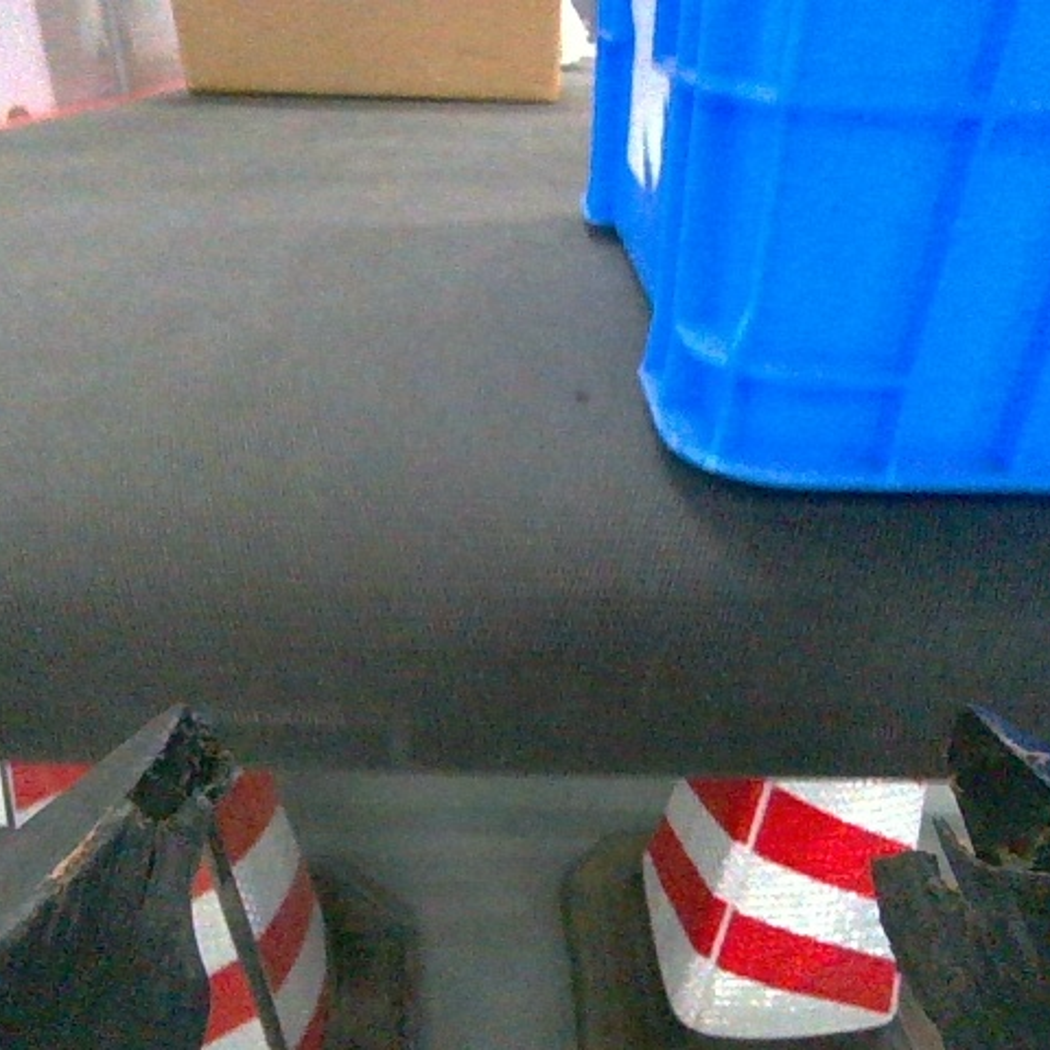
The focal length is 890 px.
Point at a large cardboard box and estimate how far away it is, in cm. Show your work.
Pixel: (252, 33)
Edges: (182, 50), (558, 50)
Size in pixels = 558 - 182 = 376 px
Real size: about 45.4 cm
Depth = focal length * real size / size in pixels = 890 * 45.4 / 376 = 107.5 cm
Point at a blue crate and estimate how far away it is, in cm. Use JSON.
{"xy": [904, 239], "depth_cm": 18.8}
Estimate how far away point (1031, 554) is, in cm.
21.9
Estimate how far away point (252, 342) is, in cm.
33.1
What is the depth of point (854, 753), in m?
0.198
